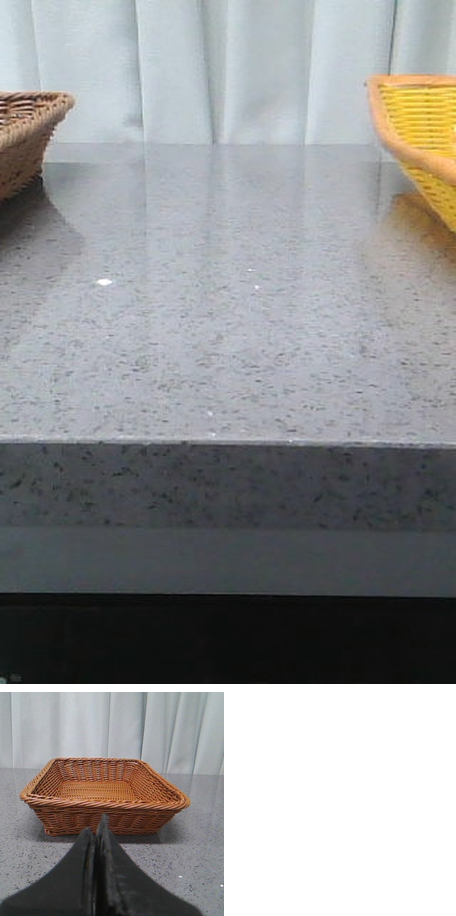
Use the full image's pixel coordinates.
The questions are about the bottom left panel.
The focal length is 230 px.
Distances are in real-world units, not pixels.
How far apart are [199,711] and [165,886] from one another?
679 mm

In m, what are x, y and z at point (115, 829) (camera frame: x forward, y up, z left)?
(0.345, -0.038, -0.005)

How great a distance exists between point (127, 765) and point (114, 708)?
22.0 centimetres

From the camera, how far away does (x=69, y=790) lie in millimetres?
529

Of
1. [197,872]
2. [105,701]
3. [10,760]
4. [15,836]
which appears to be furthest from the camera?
[10,760]

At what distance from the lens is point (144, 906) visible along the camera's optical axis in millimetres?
56

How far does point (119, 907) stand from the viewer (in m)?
0.06

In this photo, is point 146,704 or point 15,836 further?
point 146,704

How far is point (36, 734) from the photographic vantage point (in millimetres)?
729

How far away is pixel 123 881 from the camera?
67mm

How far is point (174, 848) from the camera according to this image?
0.34m

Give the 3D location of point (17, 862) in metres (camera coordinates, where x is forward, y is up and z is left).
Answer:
(0.279, -0.072, 0.115)

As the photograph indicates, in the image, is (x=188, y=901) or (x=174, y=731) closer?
(x=188, y=901)

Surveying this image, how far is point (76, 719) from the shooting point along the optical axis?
2.371ft

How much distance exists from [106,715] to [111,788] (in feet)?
0.96

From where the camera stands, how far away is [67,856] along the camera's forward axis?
8.2 centimetres

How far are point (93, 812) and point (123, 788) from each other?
0.875ft
